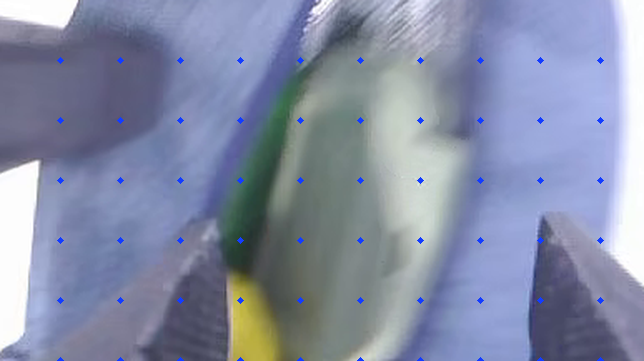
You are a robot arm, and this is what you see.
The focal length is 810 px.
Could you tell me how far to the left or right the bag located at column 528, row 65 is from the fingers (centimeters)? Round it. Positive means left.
-3
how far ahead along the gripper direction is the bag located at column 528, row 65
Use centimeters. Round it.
3
